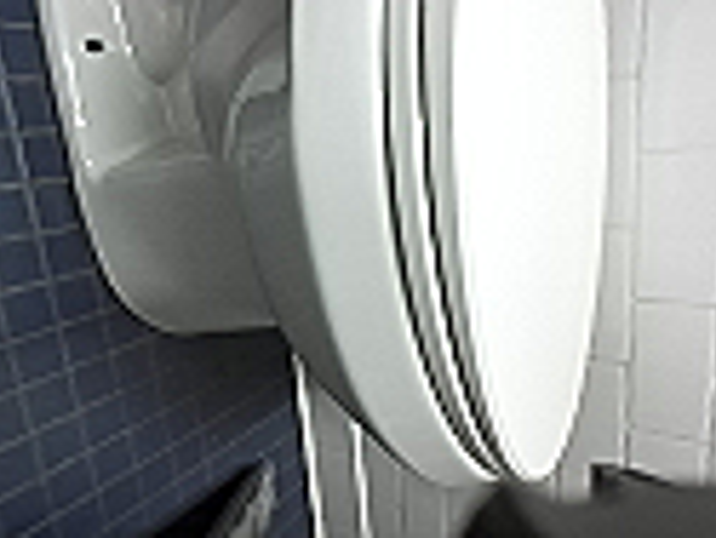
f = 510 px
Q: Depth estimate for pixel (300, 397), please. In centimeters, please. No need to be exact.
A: Somewhere near 90 centimeters.
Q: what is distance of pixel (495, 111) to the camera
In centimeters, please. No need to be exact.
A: Roughly 30 centimeters from the viewpoint.
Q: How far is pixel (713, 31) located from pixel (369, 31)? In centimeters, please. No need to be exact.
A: That's roughly 41 centimeters.
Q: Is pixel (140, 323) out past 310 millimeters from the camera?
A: Yes.
